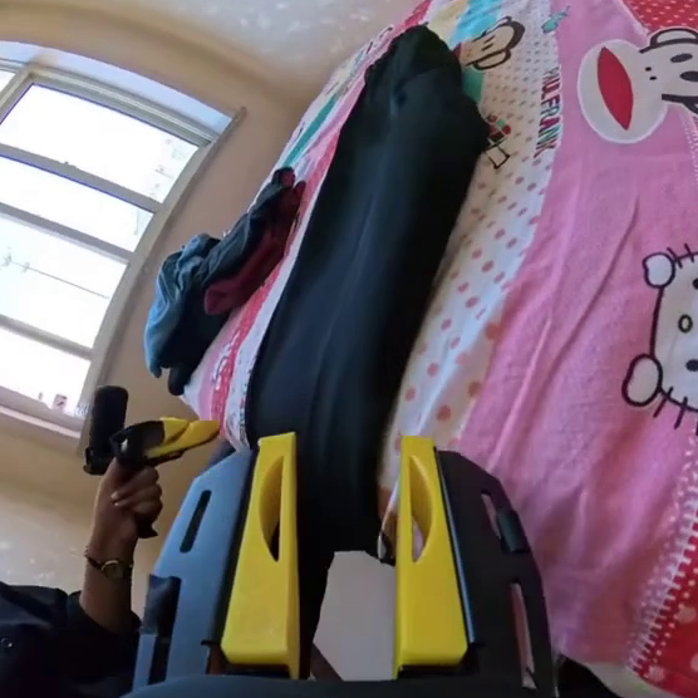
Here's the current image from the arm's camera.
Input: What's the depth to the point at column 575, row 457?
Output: 10.7 centimetres
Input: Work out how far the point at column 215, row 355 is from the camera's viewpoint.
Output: 59.6 centimetres
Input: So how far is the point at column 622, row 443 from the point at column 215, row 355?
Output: 59.7 centimetres
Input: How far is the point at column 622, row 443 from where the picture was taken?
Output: 9.9 centimetres
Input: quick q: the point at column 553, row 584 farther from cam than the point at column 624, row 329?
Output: no
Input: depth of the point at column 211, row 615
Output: 5.2 centimetres
